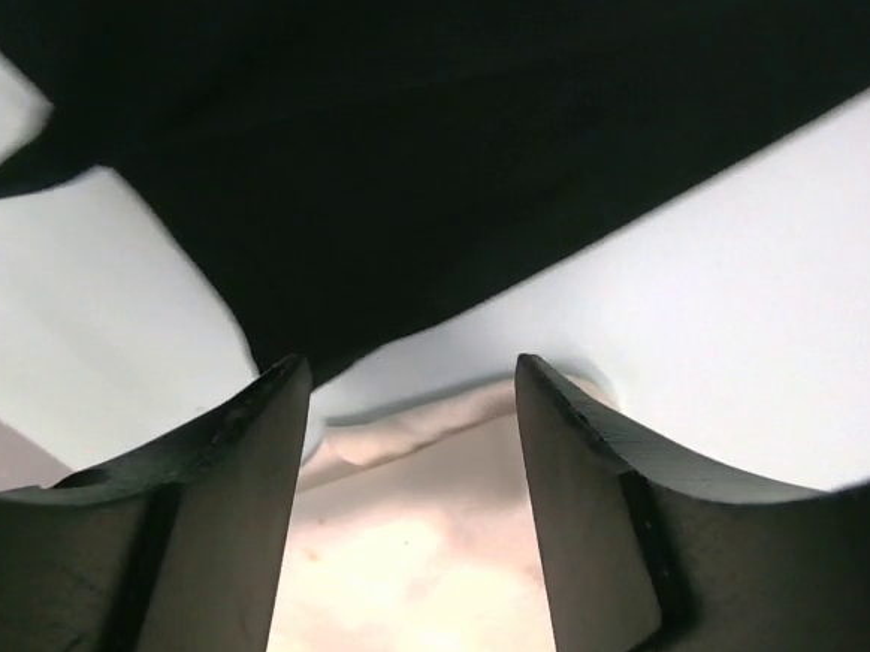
If I wanted my jaws lined up with the black cloth at <428, 118>, how far would I slide sideways? -> 0.5 cm right
What distance is the cream t-shirt at <413, 552> from the robot's fingertips? -> approx. 10.5 cm
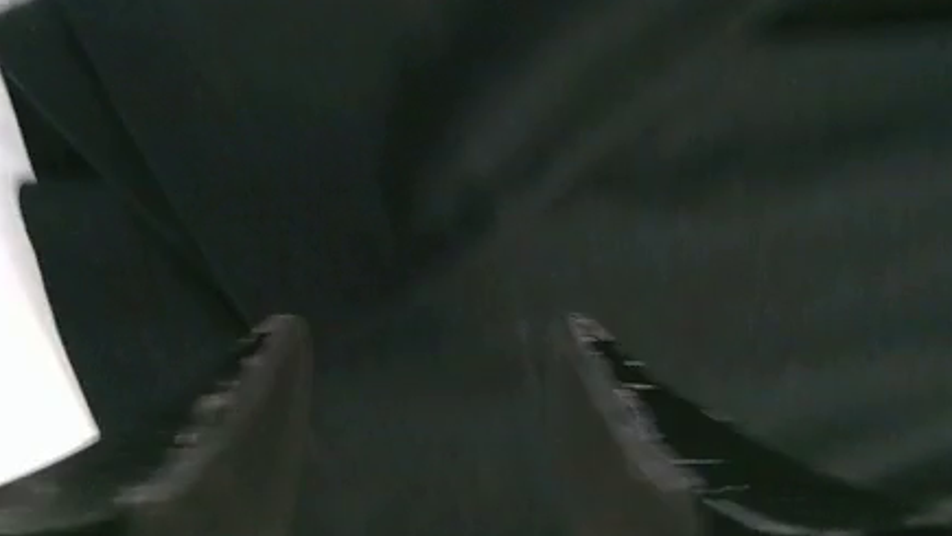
If I wanted my jaws lined up with the black cloth at <648, 36>, how far would I slide sideways? -> 4.7 cm right
